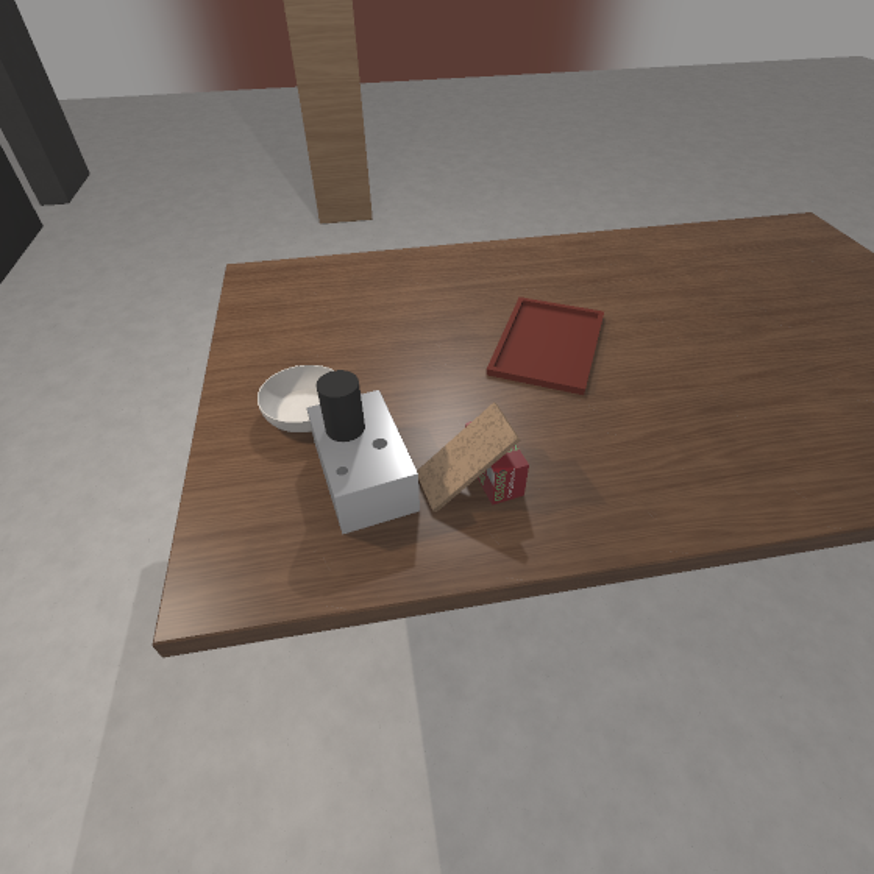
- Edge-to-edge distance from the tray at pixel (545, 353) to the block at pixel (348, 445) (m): 0.17m
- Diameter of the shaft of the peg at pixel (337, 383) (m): 0.04m
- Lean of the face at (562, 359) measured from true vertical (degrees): 90°
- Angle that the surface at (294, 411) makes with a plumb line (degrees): 90°
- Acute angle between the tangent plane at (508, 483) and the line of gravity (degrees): 0°
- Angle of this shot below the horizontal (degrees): 45°
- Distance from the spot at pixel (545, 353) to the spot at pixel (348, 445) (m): 0.35m
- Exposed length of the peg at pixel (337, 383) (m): 0.06m
